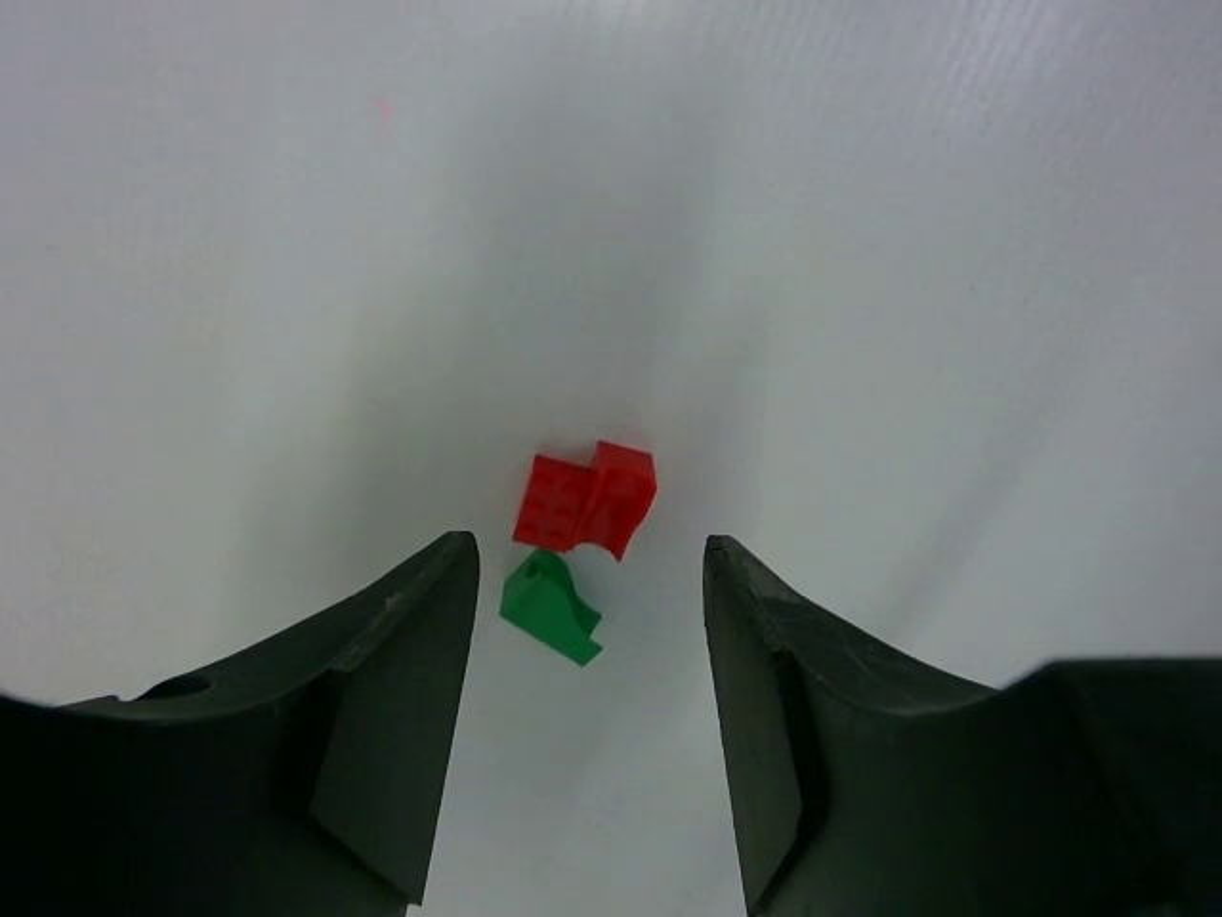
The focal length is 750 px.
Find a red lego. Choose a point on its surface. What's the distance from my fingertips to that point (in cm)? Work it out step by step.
Where the fingertips would meet: at (586, 551), depth ≈ 14.9 cm
Red lego: at (575, 505), depth ≈ 20.9 cm
Forward = object depth − fingertip depth = 20.9 − 14.9 = 6.0 cm
Right of the fingertips ≈ -0.5 cm
Down from the fingertips ≈ -0.6 cm
Straight-line distance = √(forward² + right² + down²) = √(6.0² + (-0.5)² + (-0.6)²) = 6.1 cm
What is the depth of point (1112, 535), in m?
0.229
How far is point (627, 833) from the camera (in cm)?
28.6
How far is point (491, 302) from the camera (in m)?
0.188
